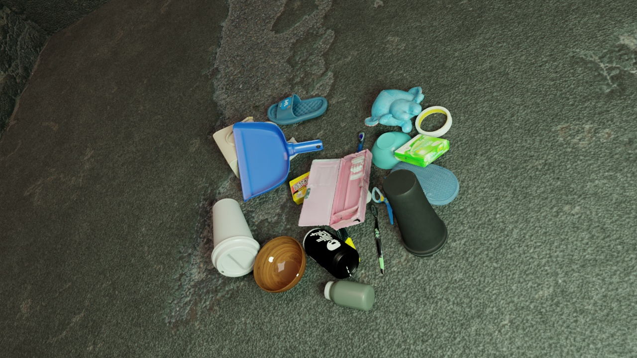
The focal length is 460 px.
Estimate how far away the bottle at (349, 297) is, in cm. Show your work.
Edges: (324, 289), (374, 299)
True size ≈ 11.9 cm
Size in pixels = √((374 − 324)² + (299 − 289)²) = 51 px
Depth = focal length × true size ÷ size in pixels = 460 × 11.9 ÷ 51 = 107.3 cm
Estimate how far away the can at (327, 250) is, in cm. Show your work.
Edges: (307, 233), (355, 271)
True size ≈ 15.0 cm
Size in pixels = √((355 − 307)² + (271 − 233)²) = 61 px
Depth = focal length × true size ÷ size in pixels = 460 × 15.0 ÷ 61 = 113.1 cm
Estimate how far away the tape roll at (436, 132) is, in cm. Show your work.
Edges: (415, 122), (452, 122)
True size ≈ 9.9 cm
Size in pixels = 452 − 415 = 37 px
Depth = focal length × true size ÷ size in pixels = 460 × 9.9 ÷ 37 = 123.1 cm
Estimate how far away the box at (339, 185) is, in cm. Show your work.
Edges: (334, 158), (334, 229)
True size ≈ 18.5 cm
Size in pixels = 229 − 158 = 71 px
Depth = focal length × true size ÷ size in pixels = 460 × 18.5 ÷ 71 = 119.9 cm
